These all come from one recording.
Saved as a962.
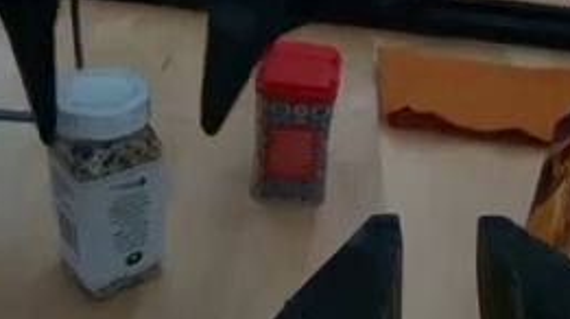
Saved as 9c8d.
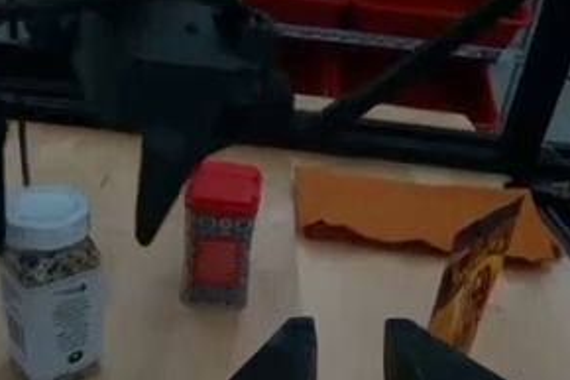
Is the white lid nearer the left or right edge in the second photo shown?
left

